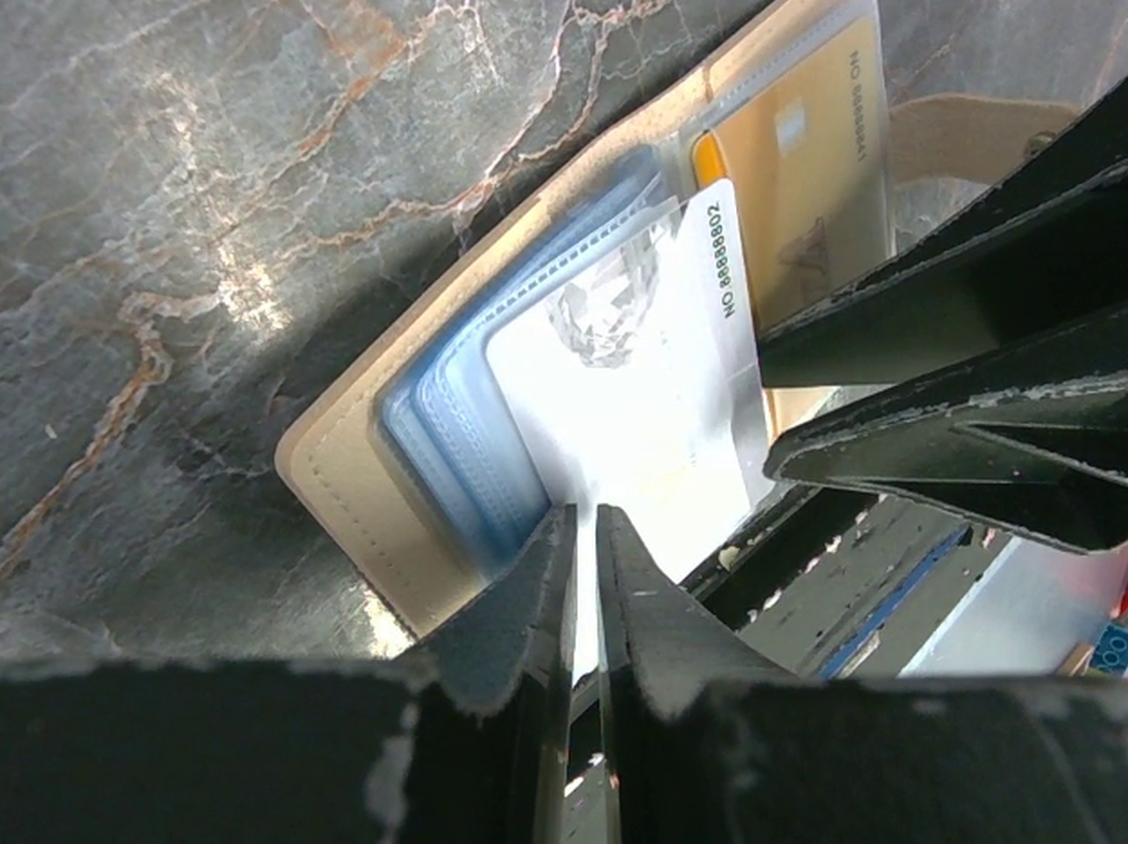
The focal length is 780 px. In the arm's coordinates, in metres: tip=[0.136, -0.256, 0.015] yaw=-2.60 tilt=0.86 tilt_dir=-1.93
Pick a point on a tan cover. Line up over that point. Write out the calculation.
Tan cover: at (340, 469)
Going straight down, the gripper lands at: (549, 506)
Error right in the image ≈ -0.044 m
Error up in the image ≈ 0.024 m
Image right, in the arm's axes = (cos(yaw), sin(yaw)) = (cos(-2.60), sin(-2.60)) = (-0.857, -0.516)
Image up, in the arm's axes = (-sin(yaw), cos(yaw)) = (0.516, -0.857)
Move = error right × image right + error up × image up = -0.044 × (-0.857, -0.516) + 0.024 × (0.516, -0.857) = (0.050, 0.002) m
Target = tip + move = (0.136, -0.256) + (0.050, 0.002) = (0.186, -0.254) m
Length of the move = √(0.050² + 0.002²) = 0.050 m
Lined up to begin with (within 0.02 m)? 0.050 ≥ 0.02, so no
